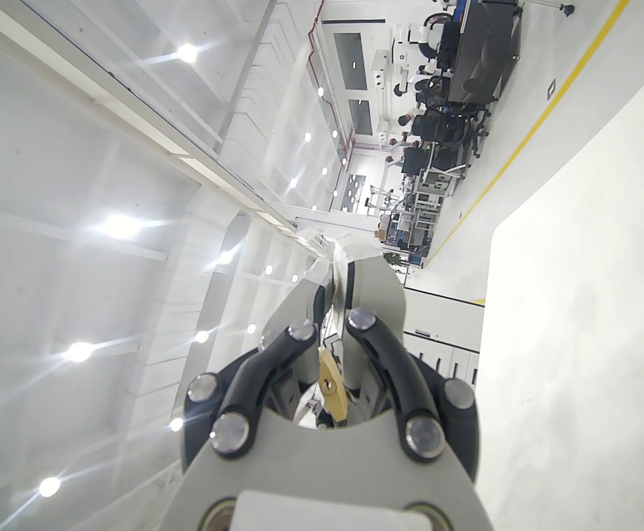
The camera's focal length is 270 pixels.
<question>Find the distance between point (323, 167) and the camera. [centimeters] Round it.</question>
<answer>649</answer>
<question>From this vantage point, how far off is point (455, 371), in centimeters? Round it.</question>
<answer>232</answer>
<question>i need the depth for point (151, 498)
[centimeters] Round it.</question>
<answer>377</answer>
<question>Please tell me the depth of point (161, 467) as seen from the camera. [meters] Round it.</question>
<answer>4.02</answer>
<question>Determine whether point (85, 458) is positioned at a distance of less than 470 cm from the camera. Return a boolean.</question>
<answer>true</answer>
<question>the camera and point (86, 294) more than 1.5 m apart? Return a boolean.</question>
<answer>true</answer>
